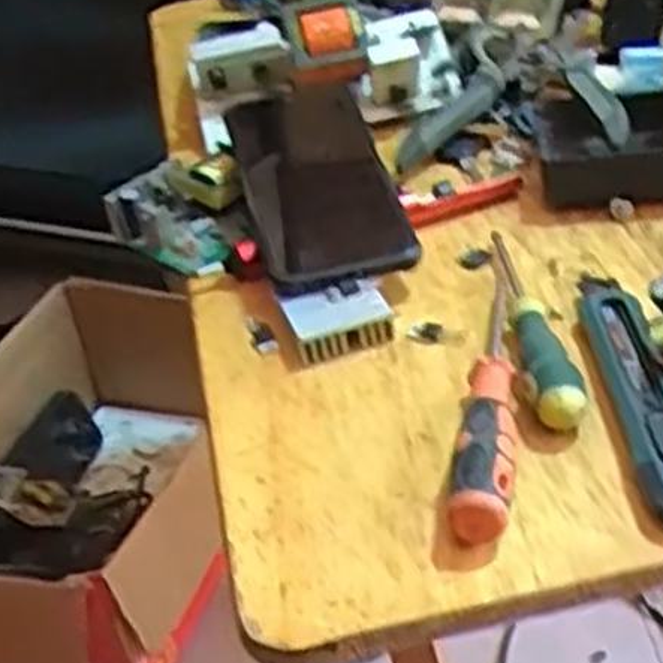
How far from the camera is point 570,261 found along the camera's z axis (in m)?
0.600

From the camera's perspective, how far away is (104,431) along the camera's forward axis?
1.269 metres

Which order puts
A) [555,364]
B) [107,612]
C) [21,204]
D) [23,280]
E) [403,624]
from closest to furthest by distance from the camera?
[403,624]
[555,364]
[107,612]
[21,204]
[23,280]

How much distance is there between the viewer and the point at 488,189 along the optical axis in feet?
2.141

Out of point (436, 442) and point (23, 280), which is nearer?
point (436, 442)

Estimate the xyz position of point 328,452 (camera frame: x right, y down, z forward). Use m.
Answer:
(-0.001, 0.052, 0.500)

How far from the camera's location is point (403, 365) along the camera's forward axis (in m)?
0.551

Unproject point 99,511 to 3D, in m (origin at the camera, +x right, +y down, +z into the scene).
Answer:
(-0.224, 0.174, 1.135)

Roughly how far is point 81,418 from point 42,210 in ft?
0.729

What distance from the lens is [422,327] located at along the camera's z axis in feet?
1.839

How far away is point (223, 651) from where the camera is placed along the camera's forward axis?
104.8 centimetres

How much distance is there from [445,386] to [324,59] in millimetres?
263

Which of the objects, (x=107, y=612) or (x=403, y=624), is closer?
(x=403, y=624)

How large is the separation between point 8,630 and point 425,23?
1.943 feet

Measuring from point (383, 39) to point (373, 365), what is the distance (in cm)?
27.5

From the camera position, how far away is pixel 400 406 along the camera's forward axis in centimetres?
52.4

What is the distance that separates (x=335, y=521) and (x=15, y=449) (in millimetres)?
829

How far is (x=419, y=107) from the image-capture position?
72.4 centimetres

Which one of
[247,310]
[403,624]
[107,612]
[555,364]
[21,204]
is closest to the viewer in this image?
[403,624]

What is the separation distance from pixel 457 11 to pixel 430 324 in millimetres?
304

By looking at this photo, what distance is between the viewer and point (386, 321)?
1.826 feet

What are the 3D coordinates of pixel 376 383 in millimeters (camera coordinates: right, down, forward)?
(21, 24, 538)

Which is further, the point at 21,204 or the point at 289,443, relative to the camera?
the point at 21,204
